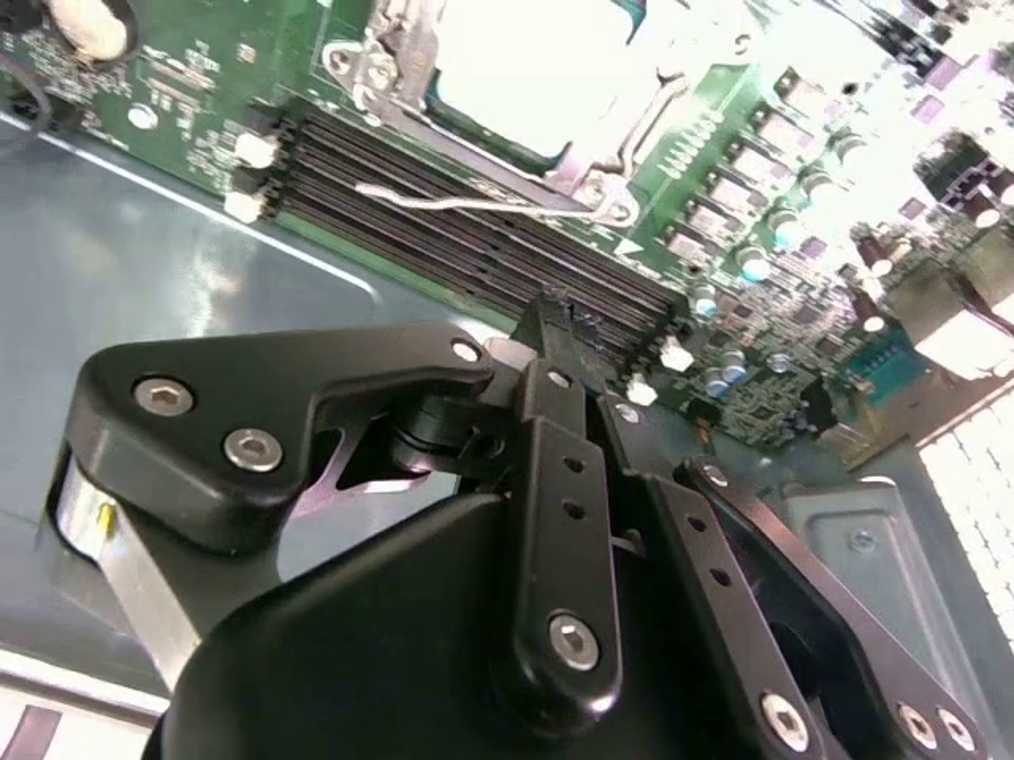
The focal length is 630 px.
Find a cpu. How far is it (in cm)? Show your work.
Position in the image: (523, 57)
Opposite edges: (438, 79), (621, 79)
Size in pixels = 621 − 438 = 183 px
Physical size ≈ 4.9 cm
Distance from the camera = focal length × physical size ÷ size in pixels = 630 × 4.9 ÷ 183 = 16.9 cm
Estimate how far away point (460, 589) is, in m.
0.071
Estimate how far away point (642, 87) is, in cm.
16.6
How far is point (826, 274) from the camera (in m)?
0.203
